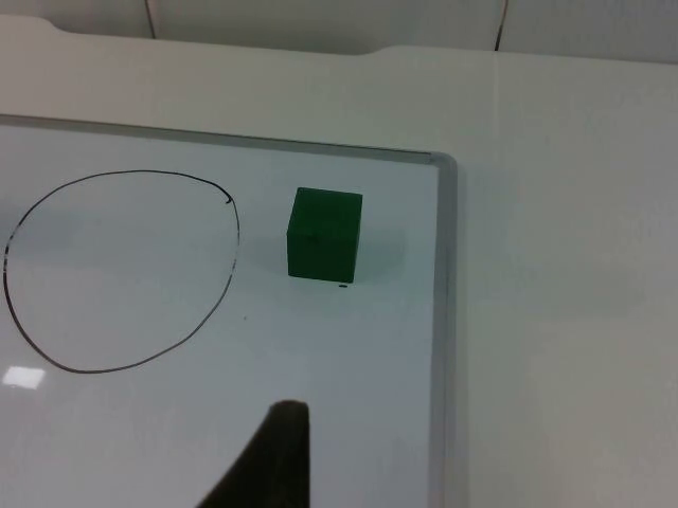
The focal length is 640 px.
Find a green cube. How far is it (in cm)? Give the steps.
Position in the image: (323, 232)
Edges: (318, 278), (328, 191)
Apparent span = √((328 - 318)² + (278 - 191)²) = 88 px
True span ≈ 6.5 cm
Distance from the camera = focal length × true span / apparent span = 640 × 6.5 / 88 = 47.3 cm
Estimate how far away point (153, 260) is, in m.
0.495
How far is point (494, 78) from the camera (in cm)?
66.8
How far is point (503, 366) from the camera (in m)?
0.436
